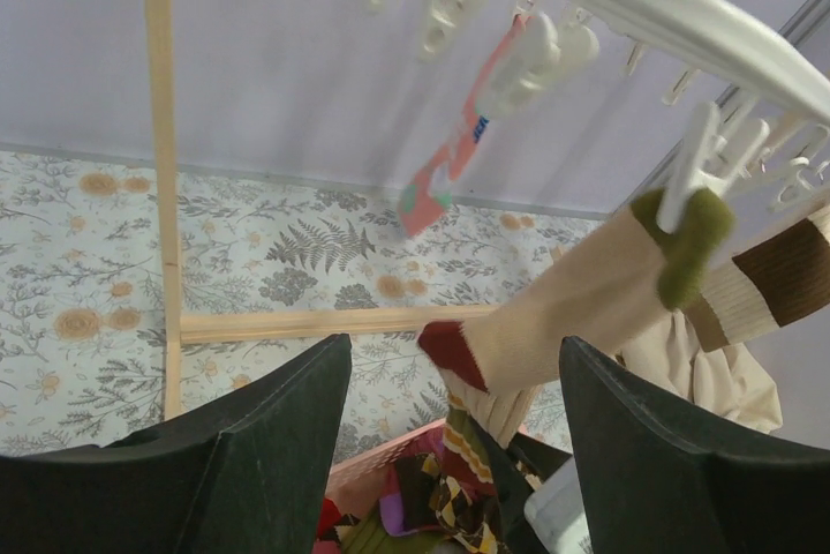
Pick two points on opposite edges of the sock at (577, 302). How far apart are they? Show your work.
Real size ≈ 15.1 cm
Edge pixels: (458, 374), (730, 211)
Size in pixels = √((730 - 458)² + (374 - 211)²) = 317 px
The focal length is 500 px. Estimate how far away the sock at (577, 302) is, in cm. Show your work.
Distance from the camera = focal length · real size / size in pixels = 500 · 15.1 / 317 = 23.8 cm
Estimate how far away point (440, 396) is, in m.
0.635
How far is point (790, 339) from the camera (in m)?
0.768
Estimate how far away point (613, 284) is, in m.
0.225
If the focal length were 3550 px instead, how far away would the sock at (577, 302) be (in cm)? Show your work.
Distance from the camera = focal length · real size / size in pixels = 3550 · 15.1 / 317 = 169.1 cm
